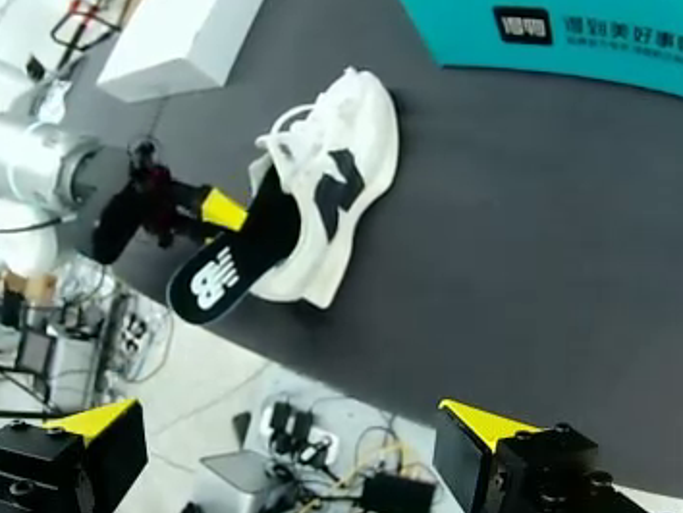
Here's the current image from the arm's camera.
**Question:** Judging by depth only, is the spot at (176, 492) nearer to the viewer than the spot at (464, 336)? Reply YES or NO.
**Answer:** NO

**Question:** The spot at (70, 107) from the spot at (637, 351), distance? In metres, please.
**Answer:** 1.586 m

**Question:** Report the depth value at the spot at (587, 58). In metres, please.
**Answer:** 0.337 m

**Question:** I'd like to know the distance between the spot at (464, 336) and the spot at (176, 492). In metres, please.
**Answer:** 1.665 m

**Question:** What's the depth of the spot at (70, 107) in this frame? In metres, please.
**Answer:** 1.127 m

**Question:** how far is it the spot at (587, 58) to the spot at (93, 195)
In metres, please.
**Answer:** 0.520 m

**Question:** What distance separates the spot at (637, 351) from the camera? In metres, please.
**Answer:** 0.297 m

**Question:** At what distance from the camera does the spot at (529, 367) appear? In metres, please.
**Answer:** 0.346 m

